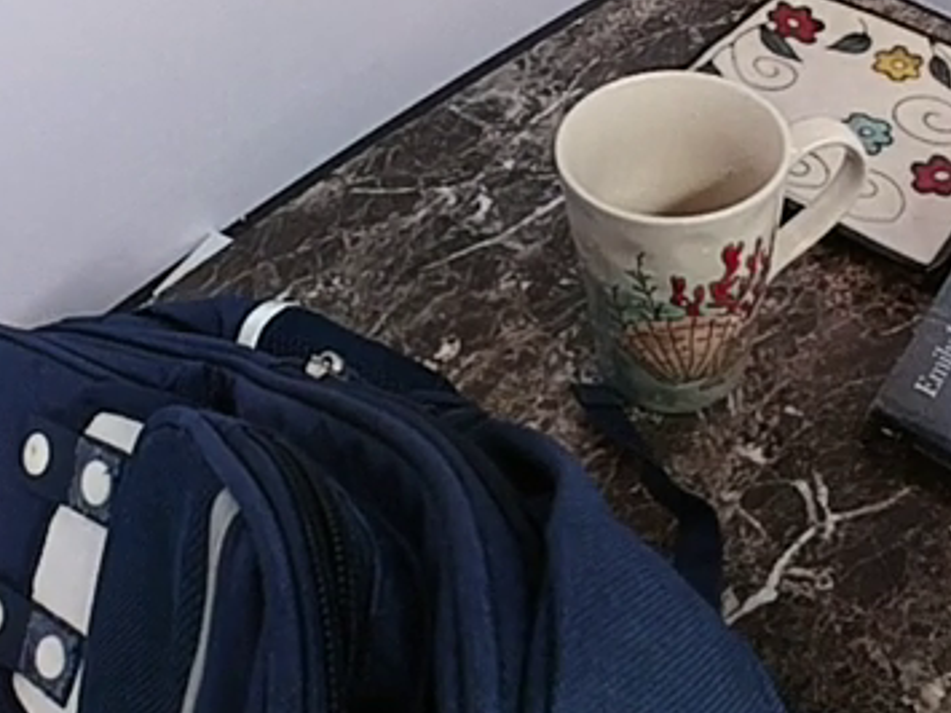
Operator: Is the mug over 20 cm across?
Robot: No.
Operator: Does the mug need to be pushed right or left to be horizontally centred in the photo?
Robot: Left.
